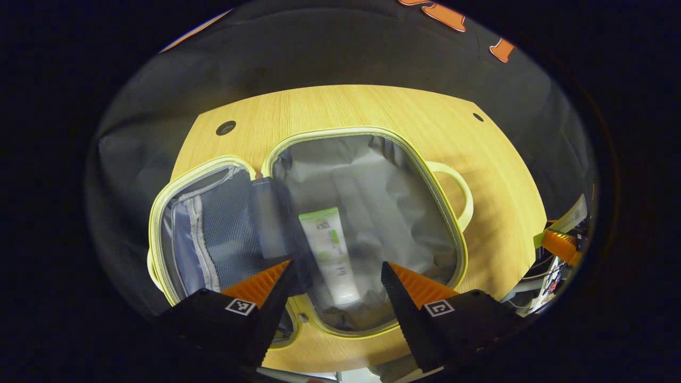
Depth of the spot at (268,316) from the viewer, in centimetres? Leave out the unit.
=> 6.5
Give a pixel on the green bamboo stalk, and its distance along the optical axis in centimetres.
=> can't see any green bamboo stalk
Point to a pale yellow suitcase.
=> (298,137)
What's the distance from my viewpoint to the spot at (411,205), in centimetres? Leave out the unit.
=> 25.6
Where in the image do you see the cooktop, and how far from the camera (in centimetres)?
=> no cooktop visible
